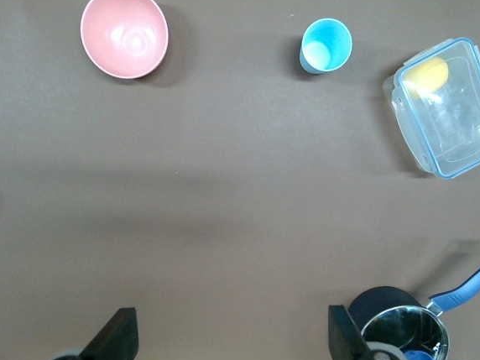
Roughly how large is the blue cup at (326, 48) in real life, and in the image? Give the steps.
Actual span ≈ 8.6 cm
Edges: (326, 18), (326, 71)
Span in the image = 71 - 18 = 53 px
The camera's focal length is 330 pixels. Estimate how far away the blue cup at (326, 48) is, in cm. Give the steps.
Distance from the camera = focal length × actual span / span in the image = 330 × 8.6 / 53 = 53.5 cm
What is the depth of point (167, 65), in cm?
56.2
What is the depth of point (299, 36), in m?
0.559
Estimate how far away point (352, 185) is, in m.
0.607
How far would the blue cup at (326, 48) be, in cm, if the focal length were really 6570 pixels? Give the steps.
Distance from the camera = focal length × actual span / span in the image = 6570 × 8.6 / 53 = 1066.1 cm
